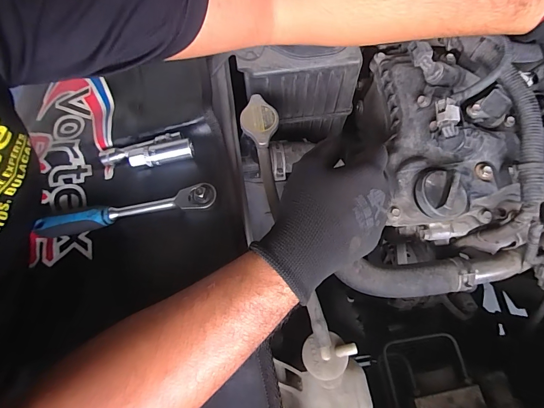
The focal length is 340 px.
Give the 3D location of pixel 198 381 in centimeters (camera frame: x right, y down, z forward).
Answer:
(-5.0, 12.2, 23.3)

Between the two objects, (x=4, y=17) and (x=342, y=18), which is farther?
(x=342, y=18)

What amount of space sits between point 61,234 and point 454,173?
0.419 metres

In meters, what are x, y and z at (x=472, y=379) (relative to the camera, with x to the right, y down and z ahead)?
(0.260, 0.228, 0.441)

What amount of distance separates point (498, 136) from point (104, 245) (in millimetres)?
458

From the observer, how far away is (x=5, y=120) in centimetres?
22.6

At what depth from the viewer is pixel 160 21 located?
0.219m

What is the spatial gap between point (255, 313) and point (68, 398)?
13.1cm

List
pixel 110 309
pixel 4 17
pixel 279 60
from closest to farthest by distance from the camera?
pixel 4 17 < pixel 110 309 < pixel 279 60

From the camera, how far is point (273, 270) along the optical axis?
24.6 cm

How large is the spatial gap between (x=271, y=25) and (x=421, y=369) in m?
0.452

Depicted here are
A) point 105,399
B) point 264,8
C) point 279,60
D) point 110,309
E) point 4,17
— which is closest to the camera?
point 4,17

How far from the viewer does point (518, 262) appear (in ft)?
1.397

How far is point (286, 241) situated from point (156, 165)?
0.193 metres

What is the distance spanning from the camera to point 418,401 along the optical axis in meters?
0.424

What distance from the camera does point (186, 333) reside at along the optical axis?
0.234 metres

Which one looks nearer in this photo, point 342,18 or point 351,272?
point 342,18

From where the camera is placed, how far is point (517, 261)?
16.79 inches

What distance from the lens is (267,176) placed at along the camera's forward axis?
1.229 feet

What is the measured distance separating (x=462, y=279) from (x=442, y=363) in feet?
0.438

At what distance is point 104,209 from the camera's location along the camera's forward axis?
0.347 meters

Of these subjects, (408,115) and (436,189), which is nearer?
(436,189)

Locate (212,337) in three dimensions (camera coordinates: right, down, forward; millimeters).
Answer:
(-41, 92, 234)
